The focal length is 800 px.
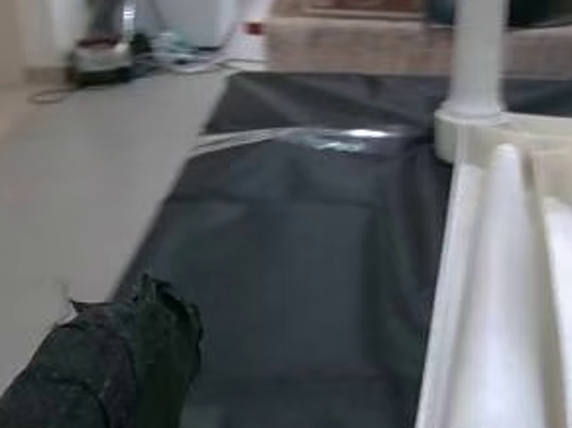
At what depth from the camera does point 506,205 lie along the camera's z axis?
17.57 inches

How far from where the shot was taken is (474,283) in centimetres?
36.4

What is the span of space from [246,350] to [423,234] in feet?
0.52

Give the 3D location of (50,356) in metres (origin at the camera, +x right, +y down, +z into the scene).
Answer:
(-0.023, 0.014, 0.082)

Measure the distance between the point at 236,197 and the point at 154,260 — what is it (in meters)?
0.10

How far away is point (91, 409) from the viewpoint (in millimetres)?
75

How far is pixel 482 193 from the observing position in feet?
1.57

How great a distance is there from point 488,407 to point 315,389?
10.0 centimetres

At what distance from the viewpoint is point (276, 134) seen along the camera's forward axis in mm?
673

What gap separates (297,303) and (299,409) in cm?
8.7

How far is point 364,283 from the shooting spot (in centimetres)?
43.8

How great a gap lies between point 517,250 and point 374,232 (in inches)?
4.78

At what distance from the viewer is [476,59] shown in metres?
0.59

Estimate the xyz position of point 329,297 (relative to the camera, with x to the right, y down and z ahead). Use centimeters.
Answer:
(2.4, 4.4, 42.6)

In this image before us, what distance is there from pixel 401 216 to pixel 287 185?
9.4cm

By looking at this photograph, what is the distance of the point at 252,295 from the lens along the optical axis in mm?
430

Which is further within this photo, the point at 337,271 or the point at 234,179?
the point at 234,179

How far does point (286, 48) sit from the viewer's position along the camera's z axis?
1.18m

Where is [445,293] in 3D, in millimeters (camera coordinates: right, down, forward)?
(81, 41, 402)
